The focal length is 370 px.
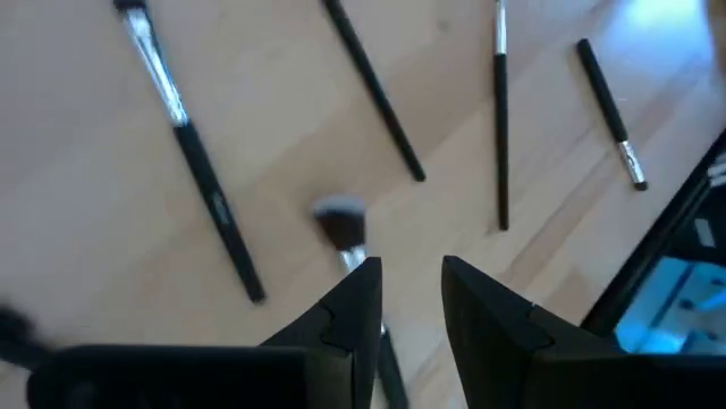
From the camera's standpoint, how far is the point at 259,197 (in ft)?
0.53

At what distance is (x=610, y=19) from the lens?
267 mm

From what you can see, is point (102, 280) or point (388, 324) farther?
point (388, 324)

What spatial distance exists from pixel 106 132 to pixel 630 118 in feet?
1.14

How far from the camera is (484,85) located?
21.6 cm

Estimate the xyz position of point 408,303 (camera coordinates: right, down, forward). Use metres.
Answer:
(0.023, 0.053, 0.204)

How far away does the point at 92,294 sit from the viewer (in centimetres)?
13.7

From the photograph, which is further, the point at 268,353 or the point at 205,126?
the point at 205,126

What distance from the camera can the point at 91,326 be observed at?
0.452 feet

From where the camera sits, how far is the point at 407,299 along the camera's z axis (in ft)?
0.67

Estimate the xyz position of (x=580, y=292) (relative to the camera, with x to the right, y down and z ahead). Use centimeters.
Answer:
(16.3, 6.4, 27.8)

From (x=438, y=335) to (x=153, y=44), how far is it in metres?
0.20

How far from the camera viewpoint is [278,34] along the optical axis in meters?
0.16

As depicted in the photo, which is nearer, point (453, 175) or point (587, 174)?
point (453, 175)

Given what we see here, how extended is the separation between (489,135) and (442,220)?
60 mm

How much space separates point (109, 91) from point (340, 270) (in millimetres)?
121

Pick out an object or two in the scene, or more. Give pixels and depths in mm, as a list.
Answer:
- short brush (344, 231): 183 mm

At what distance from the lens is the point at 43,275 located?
13.0cm
